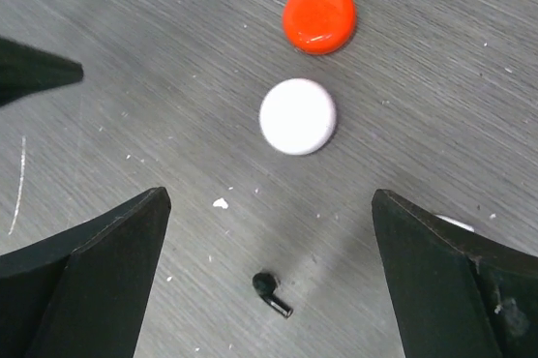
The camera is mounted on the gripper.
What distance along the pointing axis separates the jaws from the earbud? approx. 0.8 cm
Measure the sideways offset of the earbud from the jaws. left: 0.3 cm
